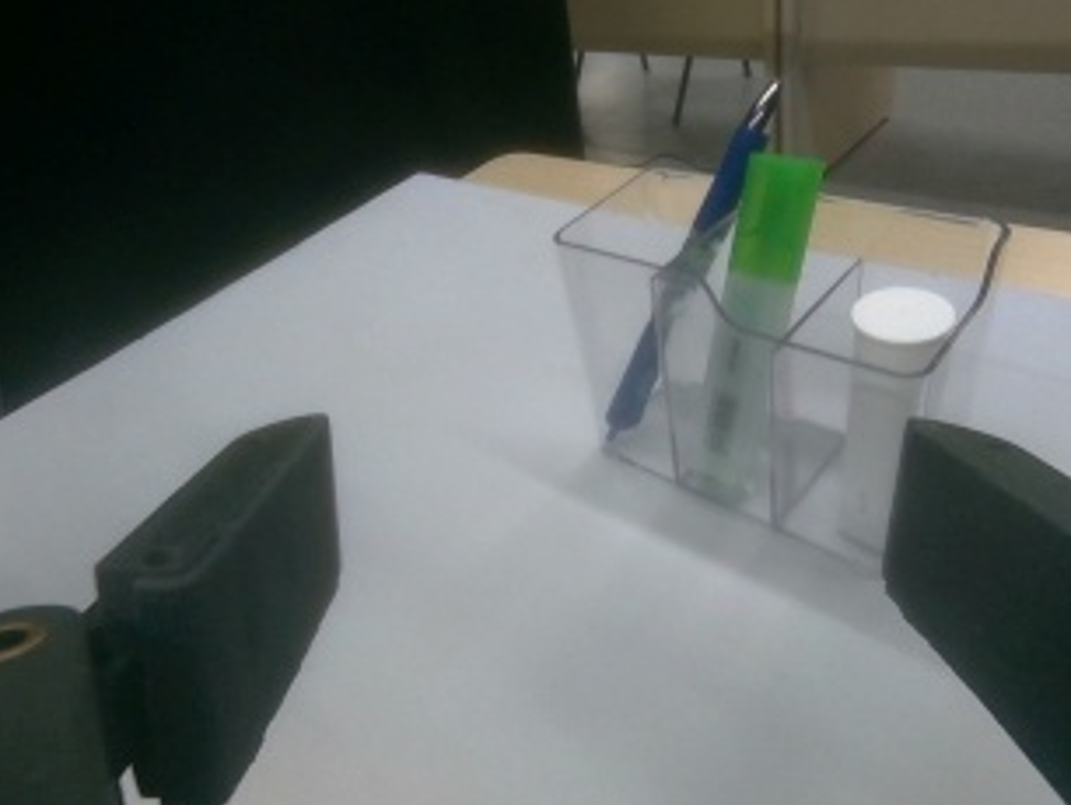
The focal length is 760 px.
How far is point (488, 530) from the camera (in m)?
0.303
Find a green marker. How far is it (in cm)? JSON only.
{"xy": [782, 187], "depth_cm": 24.6}
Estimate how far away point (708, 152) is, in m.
2.149
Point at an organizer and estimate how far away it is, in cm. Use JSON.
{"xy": [806, 477], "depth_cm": 24.7}
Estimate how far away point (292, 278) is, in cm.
50.9
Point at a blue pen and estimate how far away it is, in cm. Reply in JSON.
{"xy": [621, 414], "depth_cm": 29.8}
